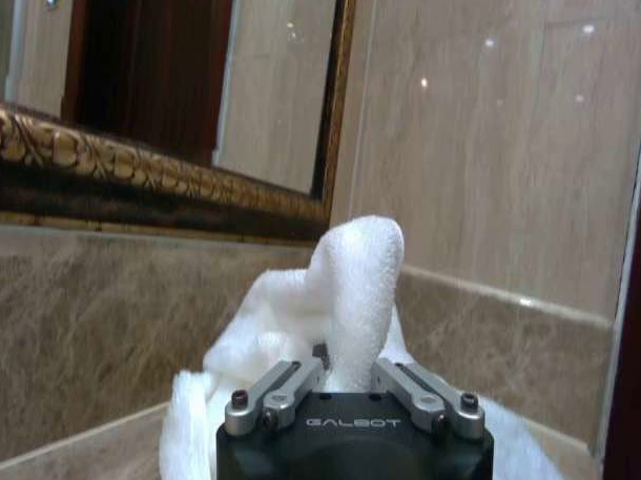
[request] Estimate the camera's range to the point at x=543, y=283.
[reply] ~457 mm
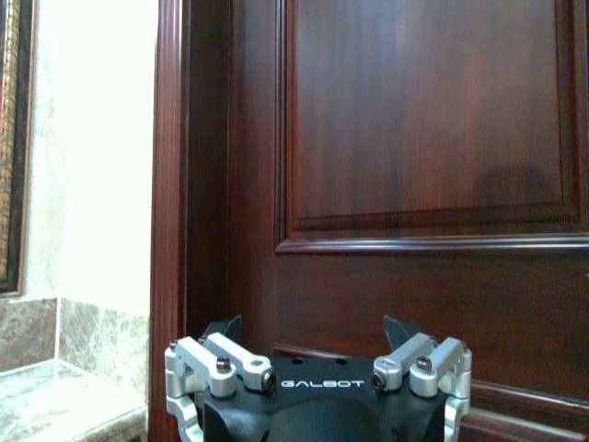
[request] Estimate the camera's range to the point at x=459, y=100.
[reply] ~409 mm
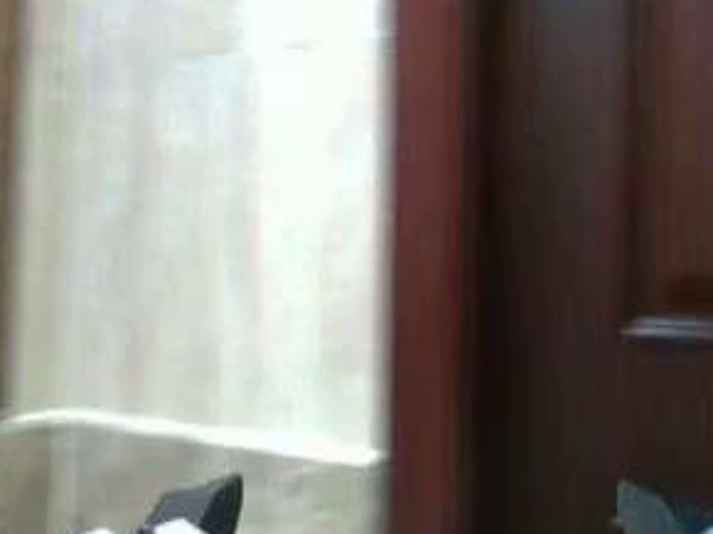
[request] Estimate the camera's range to the point at x=507, y=15.
[reply] ~782 mm
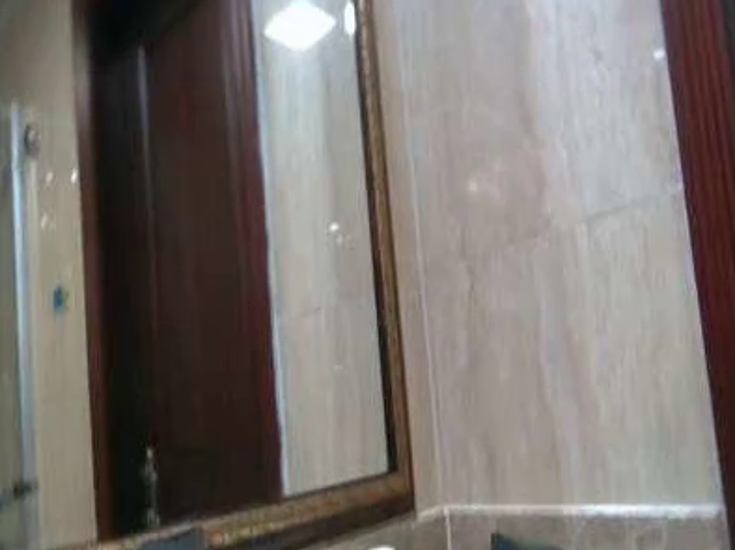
[request] Estimate the camera's range to the point at x=618, y=418.
[reply] ~806 mm
